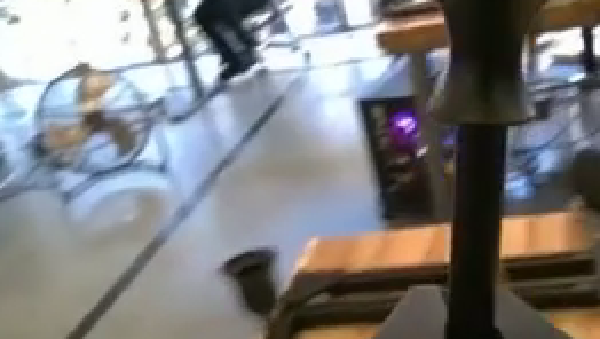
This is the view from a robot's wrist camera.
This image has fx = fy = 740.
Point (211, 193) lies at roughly 3555 millimetres from the camera.
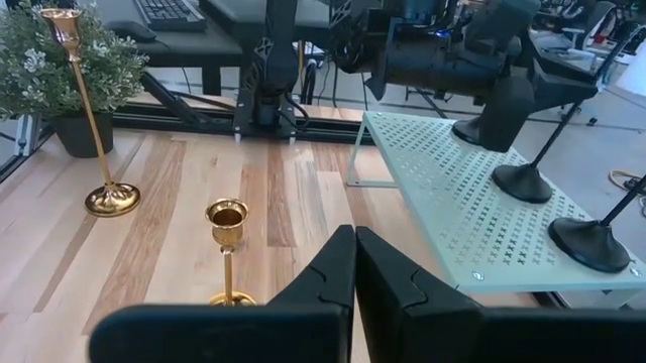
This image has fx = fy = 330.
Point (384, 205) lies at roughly 549 millimetres from the camera.
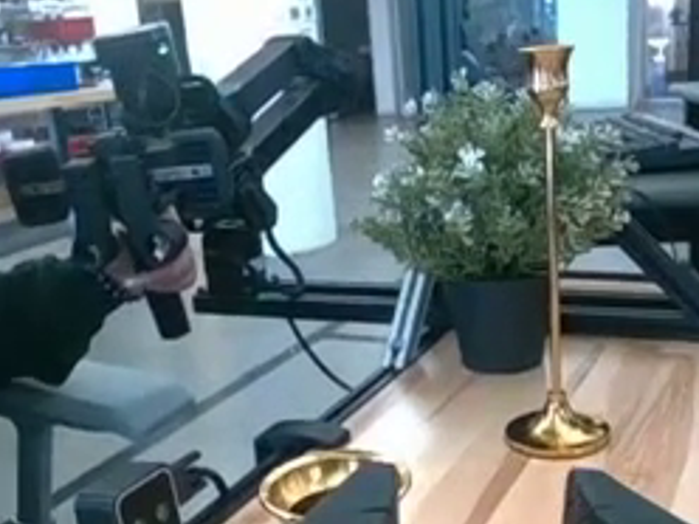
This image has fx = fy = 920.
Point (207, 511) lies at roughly 509 millimetres from the camera.
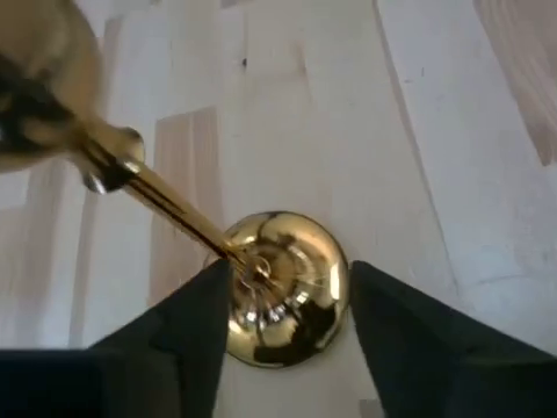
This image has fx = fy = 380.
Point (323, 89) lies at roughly 195 millimetres from the camera.
